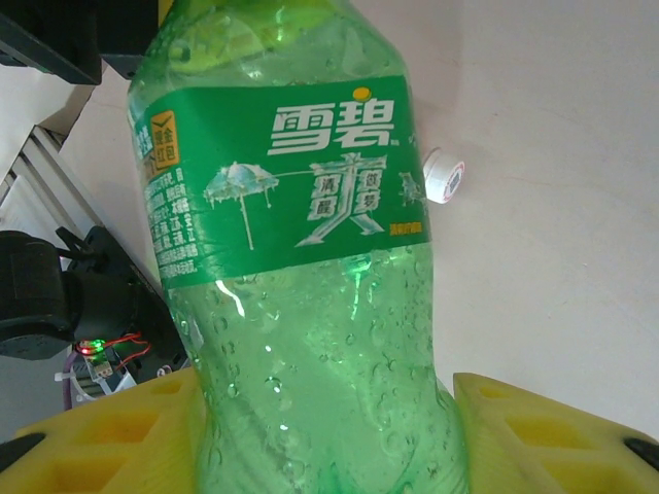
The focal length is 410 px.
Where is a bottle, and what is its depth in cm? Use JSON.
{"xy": [271, 107], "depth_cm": 6.2}
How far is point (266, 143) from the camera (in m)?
0.06
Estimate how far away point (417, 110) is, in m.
0.30
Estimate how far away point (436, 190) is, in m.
0.24
